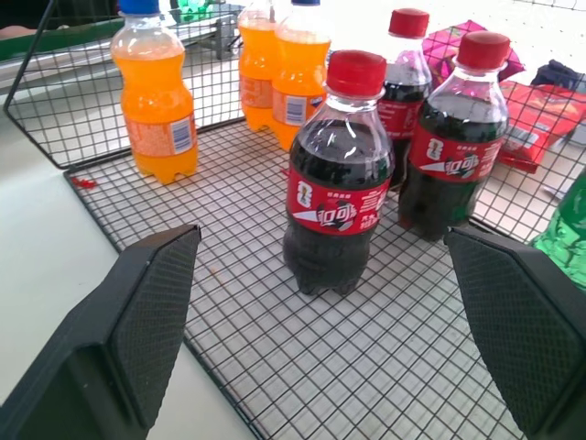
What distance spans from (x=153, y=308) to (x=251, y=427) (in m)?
0.153

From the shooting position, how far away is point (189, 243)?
9.3 centimetres

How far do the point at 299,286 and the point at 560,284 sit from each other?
0.204m

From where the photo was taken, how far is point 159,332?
7.4 centimetres

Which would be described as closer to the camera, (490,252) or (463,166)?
(490,252)

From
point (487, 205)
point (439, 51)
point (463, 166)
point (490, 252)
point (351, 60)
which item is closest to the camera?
point (490, 252)

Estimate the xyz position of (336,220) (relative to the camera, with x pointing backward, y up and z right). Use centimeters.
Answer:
(-21.3, -0.1, 2.8)

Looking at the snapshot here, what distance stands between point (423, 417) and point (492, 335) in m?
0.153

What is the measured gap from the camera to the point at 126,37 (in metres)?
0.281

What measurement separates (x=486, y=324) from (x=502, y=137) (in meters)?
0.217

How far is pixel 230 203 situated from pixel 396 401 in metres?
0.214

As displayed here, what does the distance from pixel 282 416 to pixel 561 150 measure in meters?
0.438

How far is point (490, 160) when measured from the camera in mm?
263

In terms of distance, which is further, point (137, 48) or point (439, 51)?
point (439, 51)

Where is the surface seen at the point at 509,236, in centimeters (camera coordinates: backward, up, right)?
(-32.1, -1.6, 19.8)

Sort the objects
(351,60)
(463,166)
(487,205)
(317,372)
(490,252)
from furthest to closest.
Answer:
(487,205)
(463,166)
(317,372)
(351,60)
(490,252)

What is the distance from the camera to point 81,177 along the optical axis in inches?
14.02

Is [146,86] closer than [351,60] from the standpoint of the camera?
No

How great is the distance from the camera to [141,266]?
7.1 centimetres

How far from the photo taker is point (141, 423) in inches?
2.63

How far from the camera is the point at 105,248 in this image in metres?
0.285

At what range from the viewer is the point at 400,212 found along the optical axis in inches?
12.75

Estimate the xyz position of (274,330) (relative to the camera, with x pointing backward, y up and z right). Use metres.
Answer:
(-0.240, -0.074, -0.009)
